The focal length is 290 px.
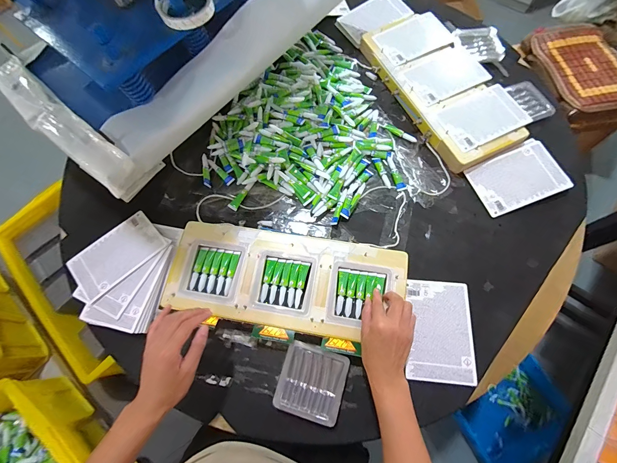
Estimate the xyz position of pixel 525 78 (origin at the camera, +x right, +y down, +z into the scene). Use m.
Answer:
(0.507, -0.358, 0.669)

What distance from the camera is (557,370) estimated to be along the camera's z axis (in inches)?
47.05

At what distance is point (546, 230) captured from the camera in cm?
55.2

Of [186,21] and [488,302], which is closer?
[186,21]

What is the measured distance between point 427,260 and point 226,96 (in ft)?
1.62

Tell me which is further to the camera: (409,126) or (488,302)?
(409,126)

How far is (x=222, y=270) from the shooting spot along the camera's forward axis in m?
0.53

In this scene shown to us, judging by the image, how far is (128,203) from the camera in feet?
2.06

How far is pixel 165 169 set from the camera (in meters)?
0.65

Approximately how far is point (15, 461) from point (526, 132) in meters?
1.21

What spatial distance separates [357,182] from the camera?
0.60m

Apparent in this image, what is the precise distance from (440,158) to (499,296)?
0.30 meters

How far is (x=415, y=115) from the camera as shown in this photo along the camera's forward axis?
641 millimetres

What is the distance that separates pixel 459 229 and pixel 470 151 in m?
0.16

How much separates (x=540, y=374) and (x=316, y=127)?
1.27 meters

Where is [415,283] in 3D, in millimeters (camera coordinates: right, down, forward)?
(201, 98, 537)

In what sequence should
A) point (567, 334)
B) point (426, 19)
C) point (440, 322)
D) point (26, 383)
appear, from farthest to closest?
point (567, 334) > point (426, 19) > point (26, 383) > point (440, 322)

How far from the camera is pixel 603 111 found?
83.5 centimetres

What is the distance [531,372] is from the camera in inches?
44.48

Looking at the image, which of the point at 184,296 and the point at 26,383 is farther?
the point at 26,383

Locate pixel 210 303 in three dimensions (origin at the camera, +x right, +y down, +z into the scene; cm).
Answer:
(-17.2, 12.6, 50.5)

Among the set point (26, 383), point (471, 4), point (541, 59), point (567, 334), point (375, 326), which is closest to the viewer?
point (375, 326)

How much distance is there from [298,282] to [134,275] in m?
0.32
